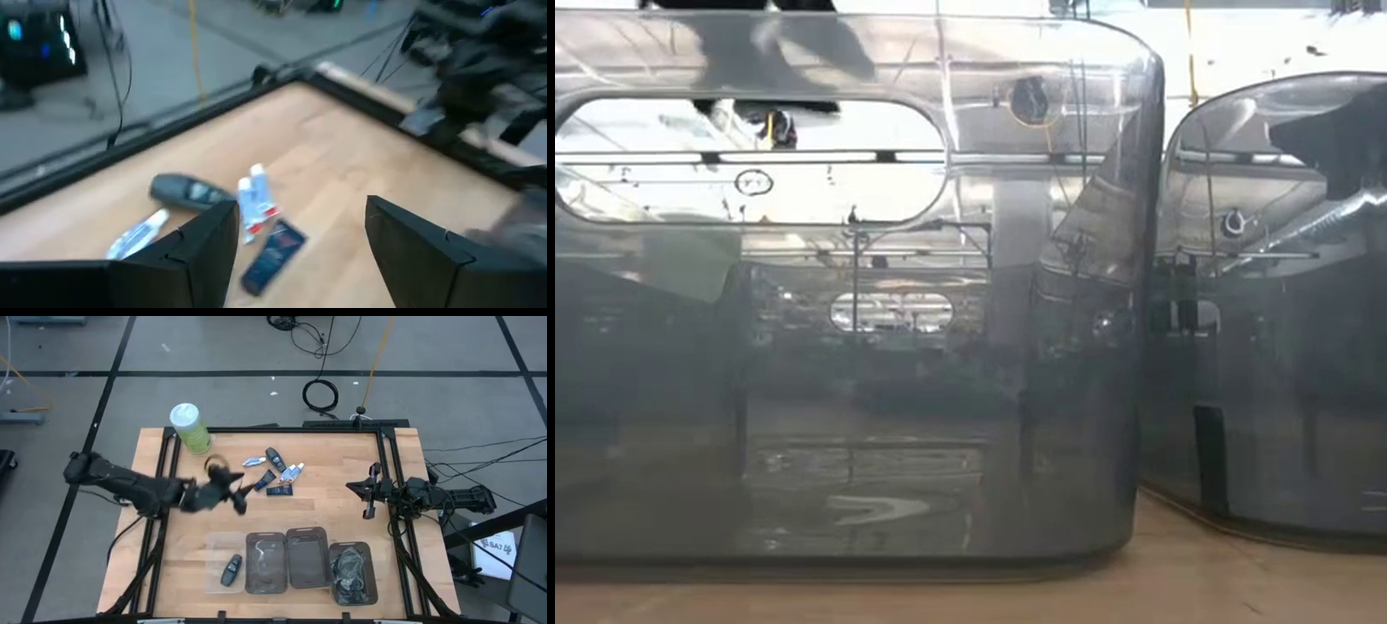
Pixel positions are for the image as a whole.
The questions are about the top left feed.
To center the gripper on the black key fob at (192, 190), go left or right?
left

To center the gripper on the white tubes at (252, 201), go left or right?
left

